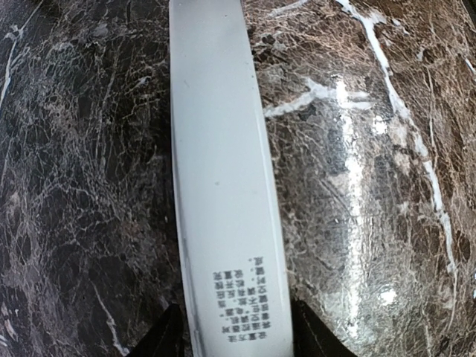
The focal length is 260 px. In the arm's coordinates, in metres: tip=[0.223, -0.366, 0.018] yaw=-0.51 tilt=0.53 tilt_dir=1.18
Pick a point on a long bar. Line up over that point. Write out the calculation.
Long bar: at (220, 163)
Going straight down, the gripper lands at: (237, 314)
Error right in the image ≈ -0.003 m
Error up in the image ≈ 0.057 m
Image right, in the arm's axes = (cos(yaw), sin(yaw)) = (cos(-0.51), sin(-0.51)) = (0.873, -0.488)
Image up, in the arm's axes = (-sin(yaw), cos(yaw)) = (0.488, 0.873)
Move = error right × image right + error up × image up = -0.003 × (0.873, -0.488) + 0.057 × (0.488, 0.873) = (0.025, 0.051) m
Target = tip + move = (0.223, -0.366) + (0.025, 0.051) = (0.248, -0.315) m
Length of the move = √(0.025² + 0.051²) = 0.057 m
Lined up before the move (within 0.02 m)? 0.057 ≥ 0.02, so no
